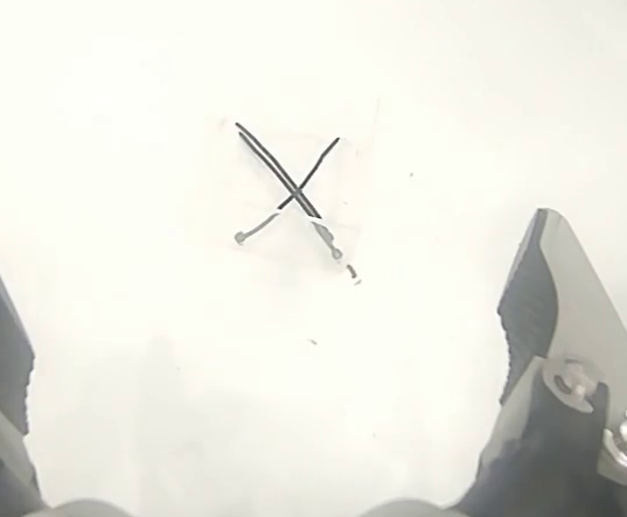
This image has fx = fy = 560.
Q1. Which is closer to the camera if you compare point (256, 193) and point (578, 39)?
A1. Point (256, 193), it seems.

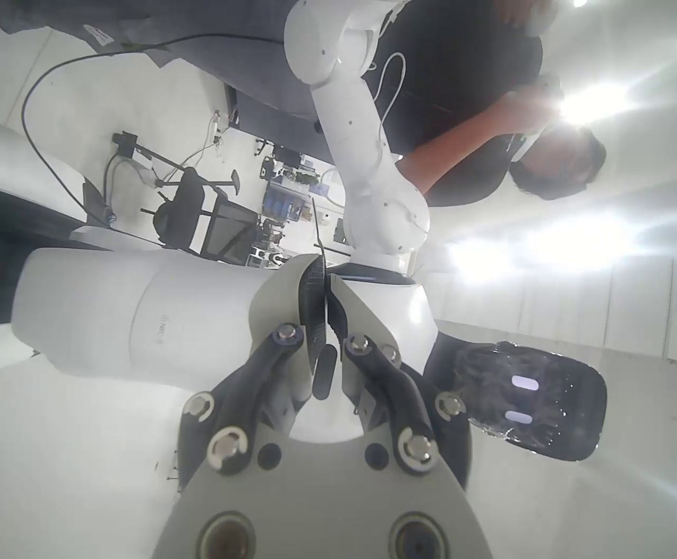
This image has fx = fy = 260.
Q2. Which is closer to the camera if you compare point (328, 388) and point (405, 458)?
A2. Point (405, 458), it seems.

